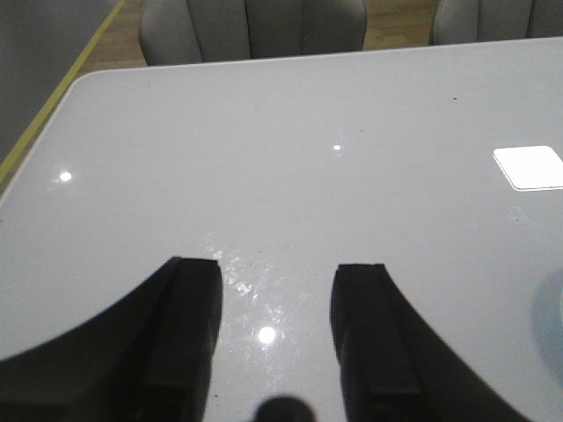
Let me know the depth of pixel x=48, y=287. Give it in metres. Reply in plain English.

Pixel x=48, y=287 appears at a camera distance of 0.439 m.

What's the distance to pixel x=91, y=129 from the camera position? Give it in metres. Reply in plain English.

Pixel x=91, y=129 is at a depth of 0.652 m.

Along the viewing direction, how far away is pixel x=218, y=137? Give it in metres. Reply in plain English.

In camera coordinates, pixel x=218, y=137 has a depth of 0.617 m.

